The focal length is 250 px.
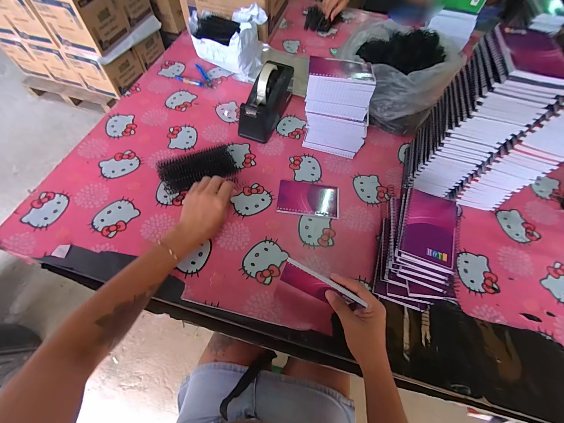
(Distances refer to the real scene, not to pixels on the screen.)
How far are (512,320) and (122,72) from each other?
2.407 m

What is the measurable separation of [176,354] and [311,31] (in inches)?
58.64

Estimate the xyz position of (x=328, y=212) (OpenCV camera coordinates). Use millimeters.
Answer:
(98, 2, 530)

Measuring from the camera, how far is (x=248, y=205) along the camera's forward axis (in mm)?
536

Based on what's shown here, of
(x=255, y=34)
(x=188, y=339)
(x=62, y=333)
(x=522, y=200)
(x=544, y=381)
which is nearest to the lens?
(x=62, y=333)

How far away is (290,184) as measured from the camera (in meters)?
0.562

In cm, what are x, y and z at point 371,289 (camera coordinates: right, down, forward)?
(16.5, 14.5, 46.0)

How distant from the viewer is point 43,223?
0.493 metres

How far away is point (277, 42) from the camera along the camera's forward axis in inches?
34.49

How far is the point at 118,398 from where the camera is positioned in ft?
3.476

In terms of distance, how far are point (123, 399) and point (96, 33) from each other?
2.009m

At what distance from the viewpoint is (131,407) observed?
106.0cm

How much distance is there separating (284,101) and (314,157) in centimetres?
18.9

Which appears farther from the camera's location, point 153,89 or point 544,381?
point 153,89

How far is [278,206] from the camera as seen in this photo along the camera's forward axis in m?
0.536

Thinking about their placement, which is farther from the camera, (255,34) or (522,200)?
(255,34)

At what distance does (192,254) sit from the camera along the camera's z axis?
0.474 meters

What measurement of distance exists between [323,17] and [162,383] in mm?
1655

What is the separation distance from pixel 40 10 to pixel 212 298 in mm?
2144

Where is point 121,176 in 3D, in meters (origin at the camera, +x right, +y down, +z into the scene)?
(-0.361, -0.079, 0.560)

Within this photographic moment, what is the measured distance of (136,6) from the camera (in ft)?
5.893

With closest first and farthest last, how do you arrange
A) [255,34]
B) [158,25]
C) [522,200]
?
[522,200]
[255,34]
[158,25]

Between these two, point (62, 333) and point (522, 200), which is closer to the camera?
point (62, 333)
